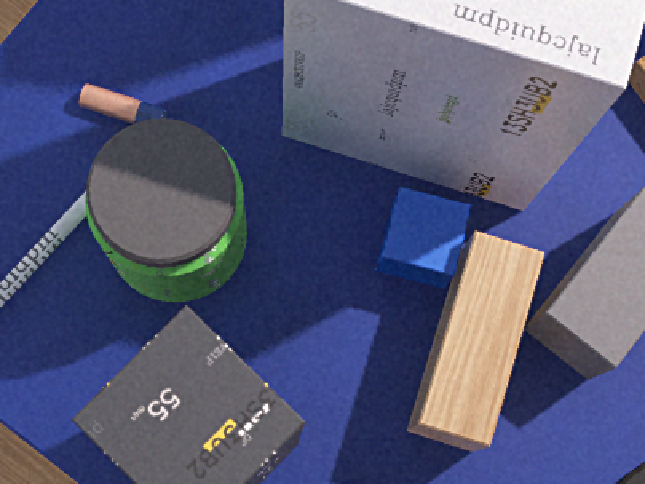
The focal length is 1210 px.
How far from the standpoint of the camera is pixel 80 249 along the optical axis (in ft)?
2.303

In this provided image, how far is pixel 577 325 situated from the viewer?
2.109 ft

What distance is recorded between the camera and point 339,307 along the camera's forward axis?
0.700 metres

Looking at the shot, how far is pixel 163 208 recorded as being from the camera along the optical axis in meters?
0.602

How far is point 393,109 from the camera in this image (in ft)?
2.031

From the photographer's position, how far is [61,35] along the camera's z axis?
0.730 metres

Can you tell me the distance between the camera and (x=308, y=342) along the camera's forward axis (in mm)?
695

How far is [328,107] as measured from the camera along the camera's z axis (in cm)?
64.8
